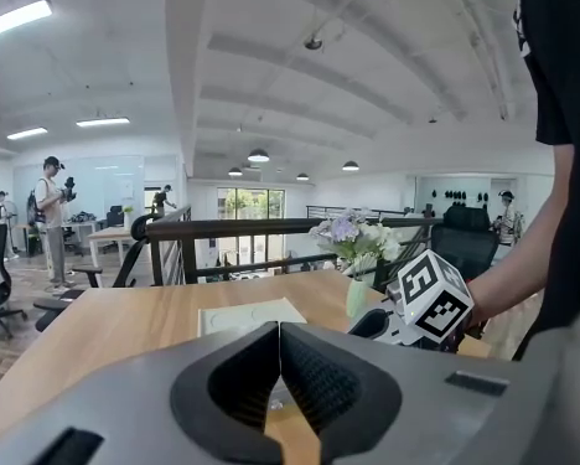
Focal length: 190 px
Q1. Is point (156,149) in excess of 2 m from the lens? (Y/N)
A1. Y

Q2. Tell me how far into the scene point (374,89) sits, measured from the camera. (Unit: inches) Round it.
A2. Approximately 136 in

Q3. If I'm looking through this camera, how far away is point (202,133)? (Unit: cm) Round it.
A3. Approximately 482 cm

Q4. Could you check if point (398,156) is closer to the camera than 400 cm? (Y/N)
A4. N

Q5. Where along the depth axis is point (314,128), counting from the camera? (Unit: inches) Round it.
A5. Approximately 206 in

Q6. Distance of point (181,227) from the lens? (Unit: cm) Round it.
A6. Approximately 74 cm

